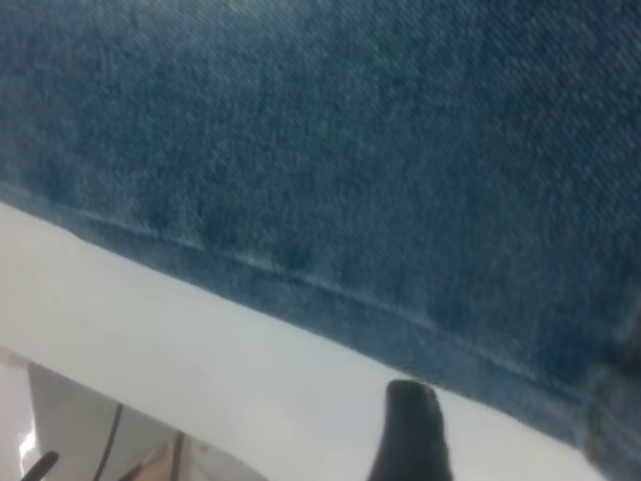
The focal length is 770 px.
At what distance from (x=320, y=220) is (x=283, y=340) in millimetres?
45

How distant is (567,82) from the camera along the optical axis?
0.11 meters

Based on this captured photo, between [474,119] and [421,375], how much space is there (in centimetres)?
5.3

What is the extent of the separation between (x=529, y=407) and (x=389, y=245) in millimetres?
38

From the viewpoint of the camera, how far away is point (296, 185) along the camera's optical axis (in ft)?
0.47

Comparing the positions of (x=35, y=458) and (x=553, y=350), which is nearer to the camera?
(x=553, y=350)

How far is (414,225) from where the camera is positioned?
133 millimetres

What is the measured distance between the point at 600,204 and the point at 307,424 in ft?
0.32

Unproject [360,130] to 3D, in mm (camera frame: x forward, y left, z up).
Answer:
(132, -7, 19)

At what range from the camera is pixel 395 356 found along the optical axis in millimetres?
148

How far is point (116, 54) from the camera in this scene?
153mm

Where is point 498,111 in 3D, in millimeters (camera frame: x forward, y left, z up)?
(118, -27, 20)

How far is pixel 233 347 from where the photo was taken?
0.617 feet

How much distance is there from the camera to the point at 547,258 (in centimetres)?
12.3

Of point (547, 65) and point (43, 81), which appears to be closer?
point (547, 65)

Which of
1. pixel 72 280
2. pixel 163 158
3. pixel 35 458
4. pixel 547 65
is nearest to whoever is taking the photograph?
pixel 547 65

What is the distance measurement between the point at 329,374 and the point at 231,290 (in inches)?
1.22

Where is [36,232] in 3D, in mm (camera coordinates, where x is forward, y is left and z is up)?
(210, 77, 2)

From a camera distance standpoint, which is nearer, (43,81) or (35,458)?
(43,81)

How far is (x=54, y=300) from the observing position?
0.718 feet

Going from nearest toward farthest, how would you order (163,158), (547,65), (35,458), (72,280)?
1. (547,65)
2. (163,158)
3. (72,280)
4. (35,458)

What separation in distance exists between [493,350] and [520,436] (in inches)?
1.01

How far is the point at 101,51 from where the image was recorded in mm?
154
